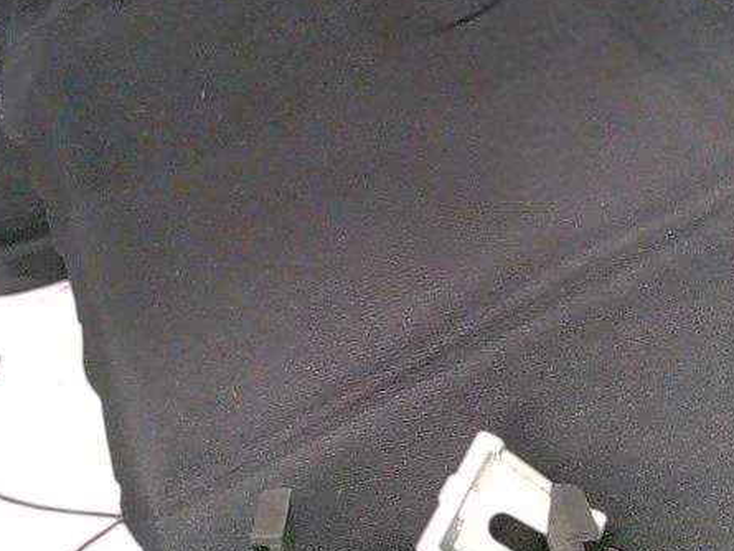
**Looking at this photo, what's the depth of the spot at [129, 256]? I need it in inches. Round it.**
11 in

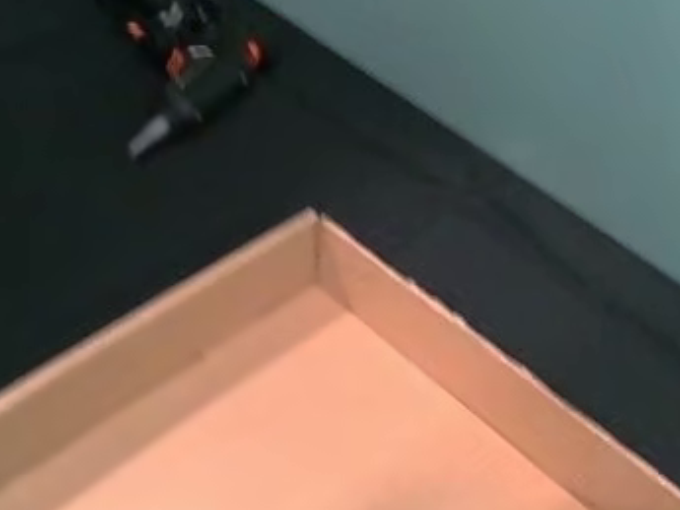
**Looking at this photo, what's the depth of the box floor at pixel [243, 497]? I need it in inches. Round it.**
11 in

